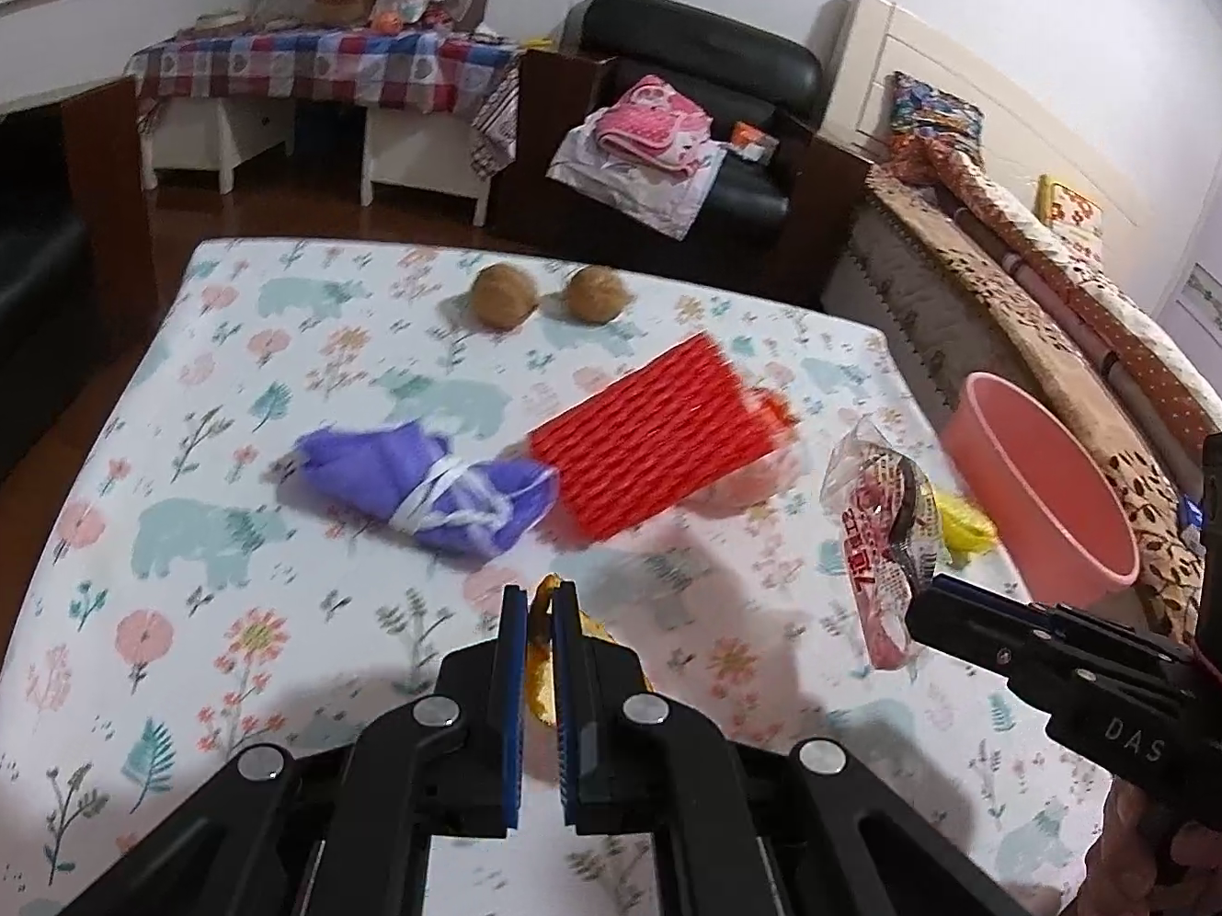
In this image, is the purple mask narrower than 10 cm? Yes
Okay, and how long is the purple mask (cm)? Tell me briefly. 9.7 cm, roughly.
Tell me how far it is between the floral tablecloth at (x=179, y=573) and the purple mask at (x=437, y=495). Use cm. Tell me briefly. Roughly 10.3 cm.
